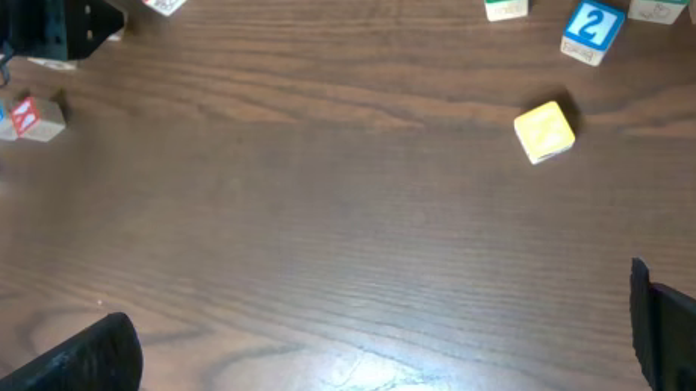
**In the direction the gripper is pointing, how far off is the plain yellow cube seen at [545, 132]? [meters]**
0.233 m.

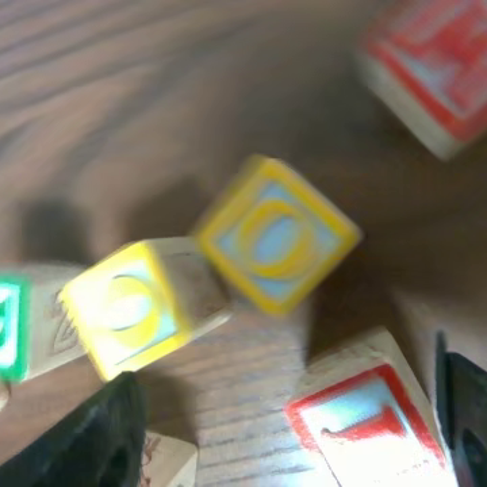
**In the direction the gripper is pointing, how far off is the red-lettered block seen at [463, 54]? [meters]**
0.031 m.

